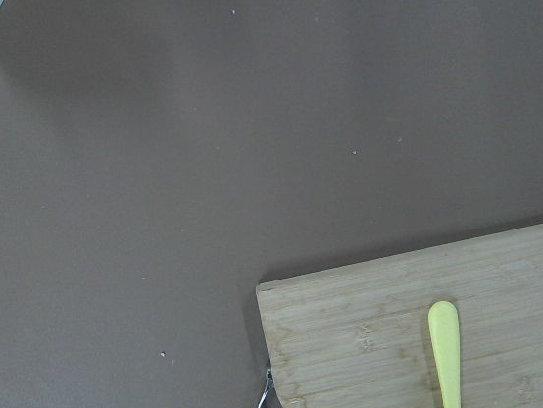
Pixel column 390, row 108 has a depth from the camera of 34 centimeters.
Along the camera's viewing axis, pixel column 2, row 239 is 33 centimeters out.
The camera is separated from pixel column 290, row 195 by 34 centimeters.
